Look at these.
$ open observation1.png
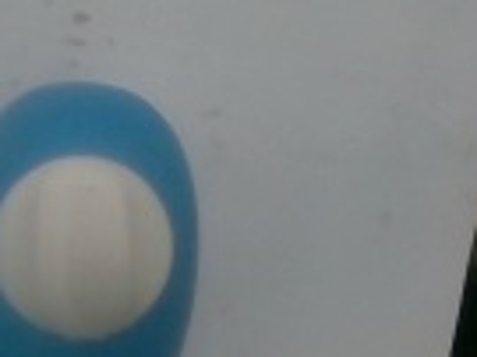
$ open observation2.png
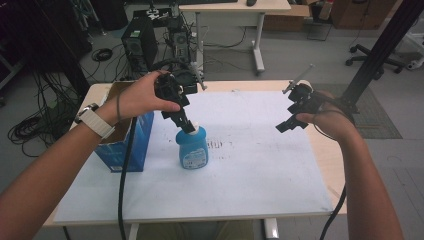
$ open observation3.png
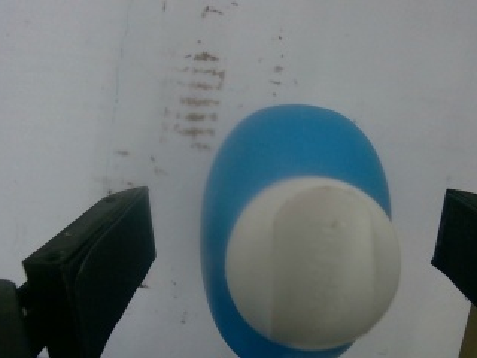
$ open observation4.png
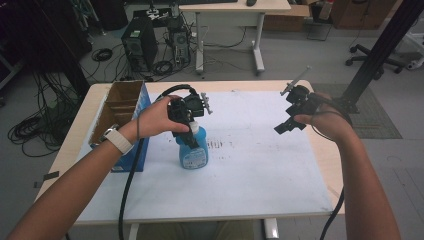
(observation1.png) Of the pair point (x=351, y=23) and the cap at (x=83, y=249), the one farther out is point (x=351, y=23).
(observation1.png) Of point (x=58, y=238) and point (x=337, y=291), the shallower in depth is point (x=58, y=238).
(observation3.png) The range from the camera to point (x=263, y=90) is 24.2 cm.
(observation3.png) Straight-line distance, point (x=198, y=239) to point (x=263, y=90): 12.2 cm.
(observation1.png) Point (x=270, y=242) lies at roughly 33.7 cm from the camera.
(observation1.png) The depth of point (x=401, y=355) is 34.9 cm.
